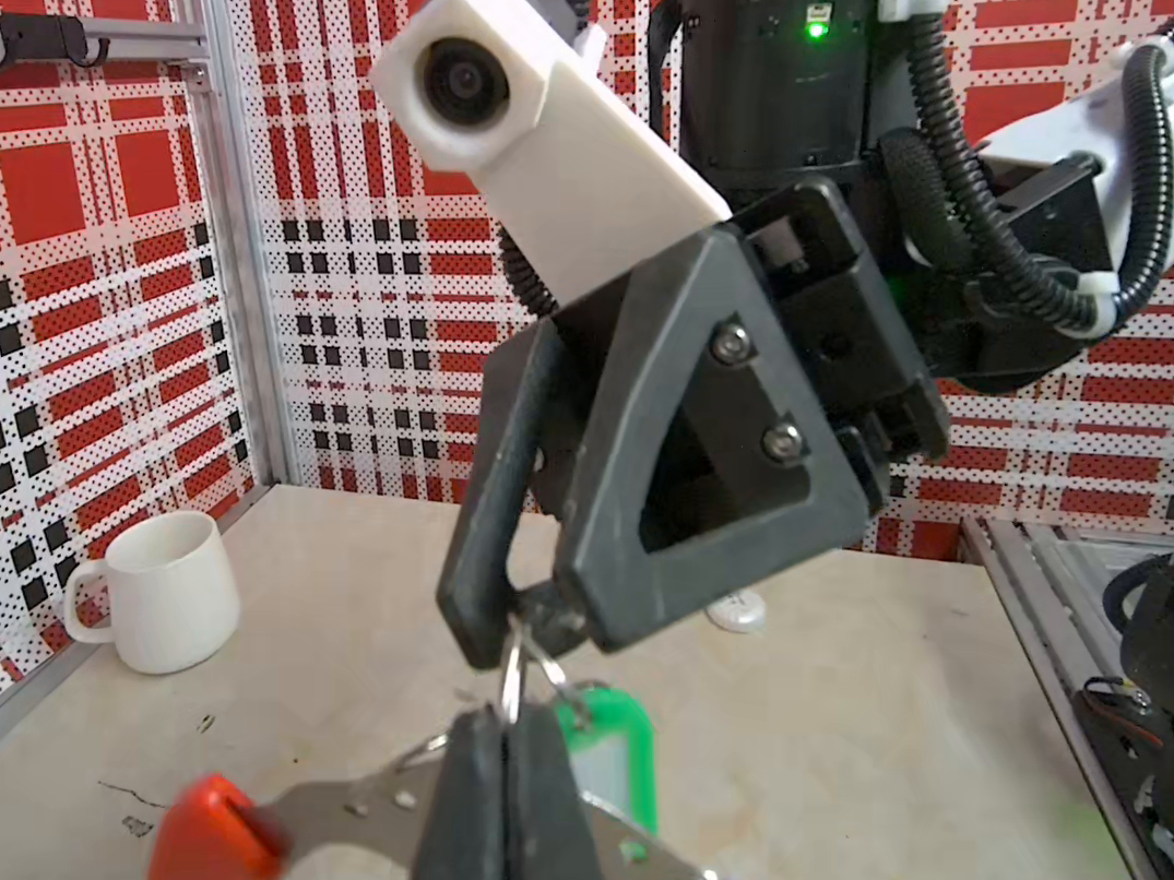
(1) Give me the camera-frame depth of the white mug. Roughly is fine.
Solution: 22 inches
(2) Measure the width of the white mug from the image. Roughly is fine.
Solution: 6 inches
